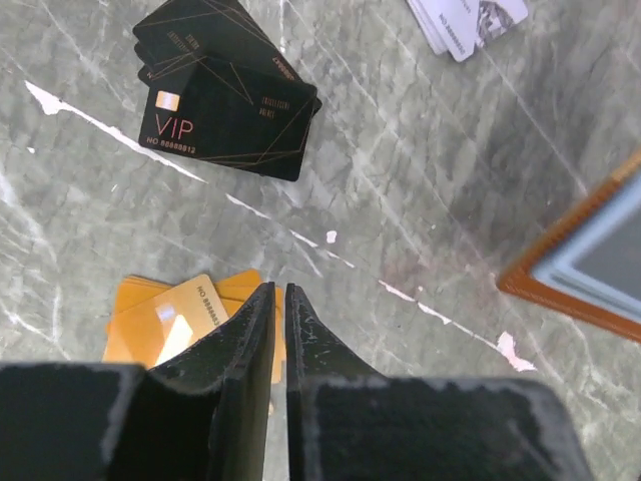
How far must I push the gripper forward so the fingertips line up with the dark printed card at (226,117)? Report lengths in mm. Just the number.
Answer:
114
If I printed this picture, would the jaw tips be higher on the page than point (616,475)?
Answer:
yes
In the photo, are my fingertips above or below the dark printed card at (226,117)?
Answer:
below
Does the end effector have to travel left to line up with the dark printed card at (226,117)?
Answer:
yes
